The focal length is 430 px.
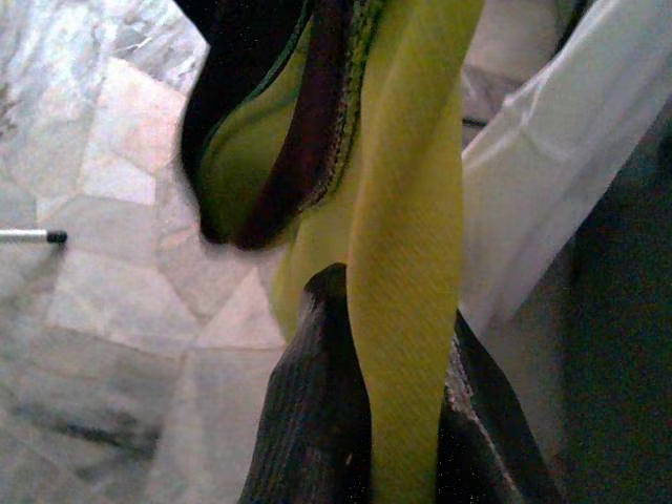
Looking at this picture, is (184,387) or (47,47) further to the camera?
(47,47)

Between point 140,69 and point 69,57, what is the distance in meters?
0.175

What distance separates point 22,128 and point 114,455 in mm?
725

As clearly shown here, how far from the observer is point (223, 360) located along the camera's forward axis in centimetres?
75.0

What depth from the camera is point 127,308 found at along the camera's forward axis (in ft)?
2.559

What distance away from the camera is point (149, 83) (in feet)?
3.290

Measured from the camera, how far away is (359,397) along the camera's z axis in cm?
5.6

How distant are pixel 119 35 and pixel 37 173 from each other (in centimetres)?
42.8

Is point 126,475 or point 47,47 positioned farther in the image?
point 47,47

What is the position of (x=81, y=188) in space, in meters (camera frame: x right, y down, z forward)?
(-0.527, -0.120, 0.876)

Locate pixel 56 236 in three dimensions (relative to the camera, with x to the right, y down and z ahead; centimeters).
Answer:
(-53.5, -1.9, 80.9)

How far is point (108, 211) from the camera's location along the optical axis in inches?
33.77

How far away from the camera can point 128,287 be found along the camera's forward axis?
0.796 meters

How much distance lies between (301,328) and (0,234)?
920mm

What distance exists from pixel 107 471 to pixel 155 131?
67.1 cm

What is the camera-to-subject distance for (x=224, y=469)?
681 mm

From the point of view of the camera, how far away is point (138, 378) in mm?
732

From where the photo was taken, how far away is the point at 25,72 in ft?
3.275

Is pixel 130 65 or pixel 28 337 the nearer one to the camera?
pixel 28 337

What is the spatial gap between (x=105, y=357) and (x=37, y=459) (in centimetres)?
17.3

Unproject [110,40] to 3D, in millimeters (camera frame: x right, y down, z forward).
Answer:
(-563, -513, 1057)
